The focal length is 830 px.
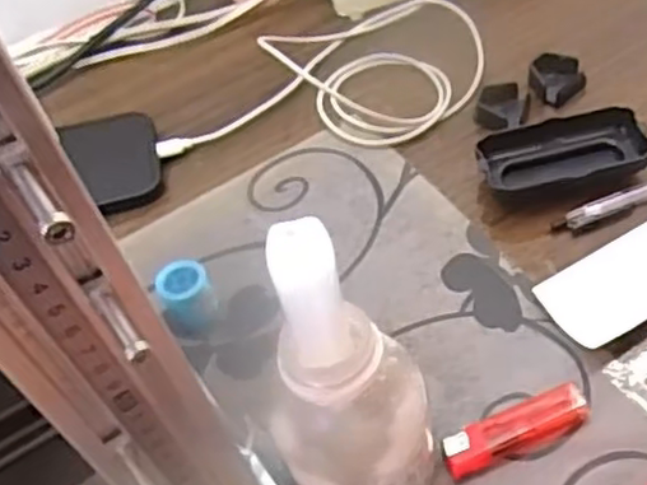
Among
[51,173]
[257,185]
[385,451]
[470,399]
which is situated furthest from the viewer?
[257,185]

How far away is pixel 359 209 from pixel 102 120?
0.642ft

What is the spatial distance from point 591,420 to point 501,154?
0.631 ft

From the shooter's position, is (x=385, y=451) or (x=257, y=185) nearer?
(x=385, y=451)

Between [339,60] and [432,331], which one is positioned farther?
[339,60]

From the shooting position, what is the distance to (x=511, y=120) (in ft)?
1.820

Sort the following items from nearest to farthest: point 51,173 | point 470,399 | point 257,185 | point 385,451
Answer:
1. point 51,173
2. point 385,451
3. point 470,399
4. point 257,185

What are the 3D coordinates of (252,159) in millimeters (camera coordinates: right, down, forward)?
(-44, -57, 592)

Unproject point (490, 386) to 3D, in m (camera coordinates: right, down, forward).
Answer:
(0.092, 0.079, 0.445)

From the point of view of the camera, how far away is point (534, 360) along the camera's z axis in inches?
17.65

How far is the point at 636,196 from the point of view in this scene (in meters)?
0.500

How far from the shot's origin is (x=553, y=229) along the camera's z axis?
0.503m

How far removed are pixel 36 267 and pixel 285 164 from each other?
36.1 cm

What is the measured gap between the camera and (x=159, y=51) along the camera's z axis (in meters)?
0.674

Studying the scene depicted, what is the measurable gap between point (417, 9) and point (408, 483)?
0.405 meters

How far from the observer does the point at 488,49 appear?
615 millimetres

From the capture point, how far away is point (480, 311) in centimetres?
47.7

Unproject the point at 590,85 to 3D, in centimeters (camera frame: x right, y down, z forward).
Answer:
(19.4, -11.5, 57.8)

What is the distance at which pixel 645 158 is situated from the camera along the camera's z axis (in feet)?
1.647

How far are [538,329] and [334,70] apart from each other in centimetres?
26.4

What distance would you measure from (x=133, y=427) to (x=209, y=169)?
0.324 m

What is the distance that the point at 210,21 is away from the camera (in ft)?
2.295
